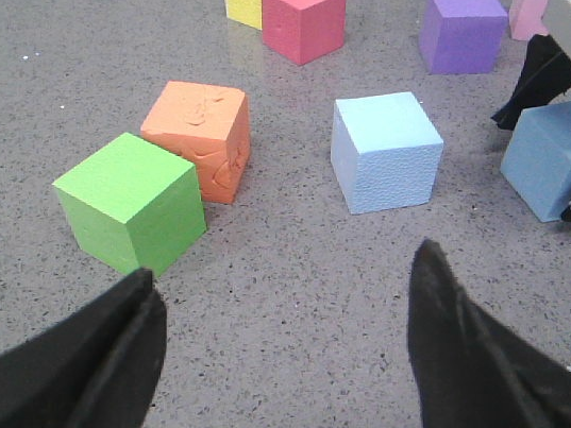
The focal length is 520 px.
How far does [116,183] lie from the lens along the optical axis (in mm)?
314

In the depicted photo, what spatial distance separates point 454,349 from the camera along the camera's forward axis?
9.4 cm

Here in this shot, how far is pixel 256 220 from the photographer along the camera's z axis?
14.77 inches

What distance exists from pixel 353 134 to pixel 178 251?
0.141m

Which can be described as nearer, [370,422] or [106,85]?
[370,422]

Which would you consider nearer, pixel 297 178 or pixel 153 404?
pixel 153 404

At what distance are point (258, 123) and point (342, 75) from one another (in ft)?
0.361

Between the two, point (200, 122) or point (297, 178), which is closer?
point (200, 122)

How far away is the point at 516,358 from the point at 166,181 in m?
0.261

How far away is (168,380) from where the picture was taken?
295 millimetres

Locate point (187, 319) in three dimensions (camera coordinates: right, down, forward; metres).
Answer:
(-0.059, 0.064, 0.321)

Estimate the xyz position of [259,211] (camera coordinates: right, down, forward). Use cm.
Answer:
(-1.9, -0.2, 38.1)

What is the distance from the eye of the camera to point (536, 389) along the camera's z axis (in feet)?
0.240

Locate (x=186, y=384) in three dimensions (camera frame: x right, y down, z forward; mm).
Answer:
(-54, 94, 293)

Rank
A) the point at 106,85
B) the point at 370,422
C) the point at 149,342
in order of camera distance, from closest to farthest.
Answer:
the point at 149,342 < the point at 370,422 < the point at 106,85

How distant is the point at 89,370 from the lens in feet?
0.271

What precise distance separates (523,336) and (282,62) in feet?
1.115

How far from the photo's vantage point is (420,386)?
4.29 inches

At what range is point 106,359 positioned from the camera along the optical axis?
8.7 cm

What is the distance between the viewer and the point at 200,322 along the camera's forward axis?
320 millimetres

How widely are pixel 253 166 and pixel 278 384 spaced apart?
181mm

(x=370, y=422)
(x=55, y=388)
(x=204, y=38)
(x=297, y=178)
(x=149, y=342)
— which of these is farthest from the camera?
(x=204, y=38)
